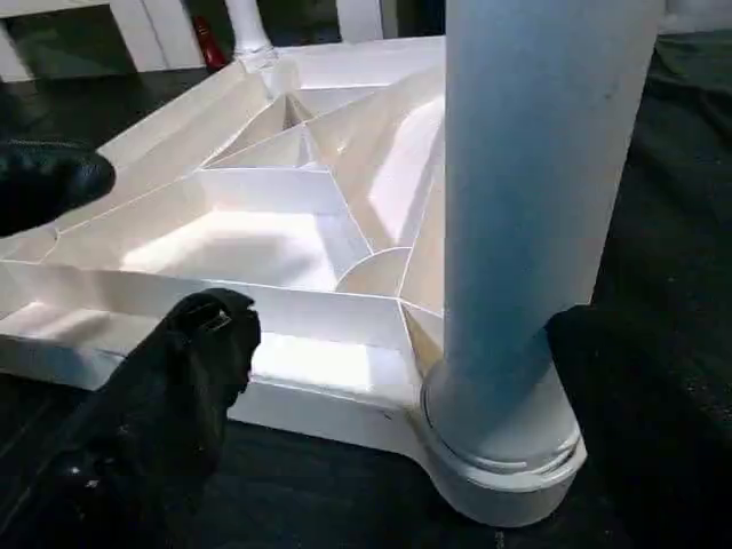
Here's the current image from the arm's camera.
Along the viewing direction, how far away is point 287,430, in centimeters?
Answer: 19.5 cm.
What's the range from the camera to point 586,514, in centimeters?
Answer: 15.4 cm.
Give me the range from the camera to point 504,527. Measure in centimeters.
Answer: 15.4 cm.
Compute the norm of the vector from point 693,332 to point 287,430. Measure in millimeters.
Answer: 190 mm.
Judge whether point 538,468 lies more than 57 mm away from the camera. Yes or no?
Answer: Yes.
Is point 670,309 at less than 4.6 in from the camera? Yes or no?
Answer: No.
